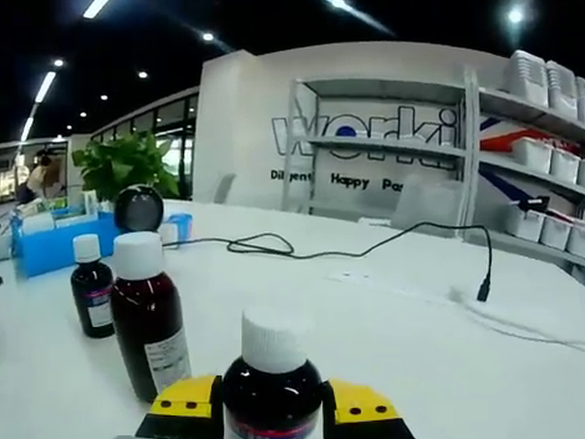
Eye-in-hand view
camera to pixel (347,198) distance pls
Round it.
Answer:
2.7 m.
camera to pixel (402,353) distance pls
Round it.
Answer:
0.2 m.
camera to pixel (435,139) distance pls
Round it.
Answer:
2.2 m.
camera to pixel (210,91) distance pls
Round it.
Answer:
3.2 m.
camera to pixel (382,314) distance pls
Round it.
Answer:
0.3 m.
camera to pixel (359,52) distance pls
Round it.
Answer:
2.4 m.
Now find how far pixel (382,314) is from pixel (371,108). Round it.
Answer:
2.6 m.
